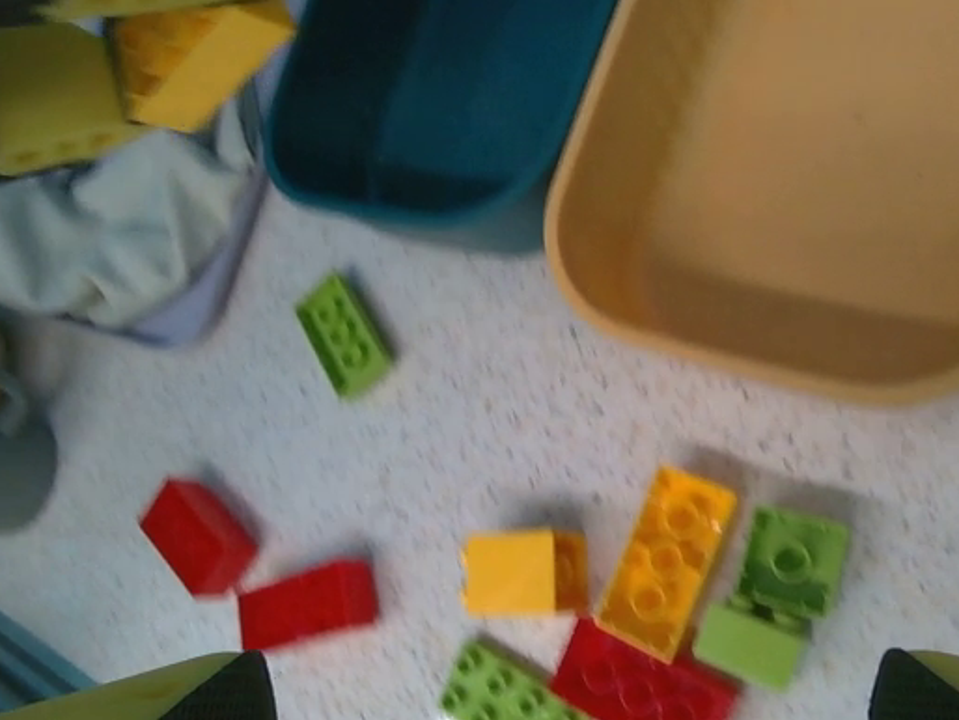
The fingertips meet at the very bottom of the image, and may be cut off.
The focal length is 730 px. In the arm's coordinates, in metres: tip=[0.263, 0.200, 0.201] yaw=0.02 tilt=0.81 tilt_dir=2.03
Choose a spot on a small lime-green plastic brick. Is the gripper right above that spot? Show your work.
Small lime-green plastic brick: pixel (795, 551)
Going straight down, the gripper lands at: (771, 637)
Offset right in the picture ≈ 0.008 m
Offset up in the picture ≈ 0.028 m
Picture right, in the arm's axes = (cos(yaw), sin(yaw)) = (cos(0.02), sin(0.02)) = (1.000, 0.020)
Picture up, in the arm's axes = (-sin(yaw), cos(yaw)) = (-0.020, 1.000)
Move = offset right * picture right + offset up * picture up = 0.008 * (1.000, 0.020) + 0.028 * (-0.020, 1.000) = (0.007, 0.028) m
Goal = tip + move = (0.263, 0.200) + (0.007, 0.028) = (0.270, 0.228) m
Distance to move = sqrt(0.007^2 + 0.028^2) = 0.029 m
Lined up (within 0.02 m)? 0.029 >= 0.02, so no
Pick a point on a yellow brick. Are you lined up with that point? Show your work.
Yellow brick: pixel (663, 569)
Going straight down, the gripper lands at: (771, 637)
Offset right in the picture ≈ -0.040 m
Offset up in the picture ≈ 0.024 m
Picture right, in the arm's axes = (cos(yaw), sin(yaw)) = (cos(0.02), sin(0.02)) = (1.000, 0.020)
Picture up, in the arm's axes = (-sin(yaw), cos(yaw)) = (-0.020, 1.000)
Move = offset right * picture right + offset up * picture up = -0.040 * (1.000, 0.020) + 0.024 * (-0.020, 1.000) = (-0.040, 0.023) m
Goal = tip + move = (0.263, 0.200) + (-0.040, 0.023) = (0.223, 0.223) m
Distance to move = sqrt((-0.040)^2 + 0.023^2) = 0.046 m
Lined up (within 0.02 m)? 0.046 >= 0.02, so no
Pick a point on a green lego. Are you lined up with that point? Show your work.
Green lego: pixel (493, 698)
Going straight down, the gripper lands at: (771, 637)
Offset right in the picture ≈ -0.116 m
Offset up in the picture ≈ -0.026 m
Picture right, in the arm's axes = (cos(yaw), sin(yaw)) = (cos(0.02), sin(0.02)) = (1.000, 0.020)
Picture up, in the arm's axes = (-sin(yaw), cos(yaw)) = (-0.020, 1.000)
Move = offset right * picture right + offset up * picture up = -0.116 * (1.000, 0.020) + (-0.026) * (-0.020, 1.000) = (-0.115, -0.028) m
Goal = tip + move = (0.263, 0.200) + (-0.115, -0.028) = (0.148, 0.172) m
Distance to move = sqrt((-0.115)^2 + (-0.028)^2) = 0.118 m
Lined up (within 0.02 m)? 0.118 >= 0.02, so no
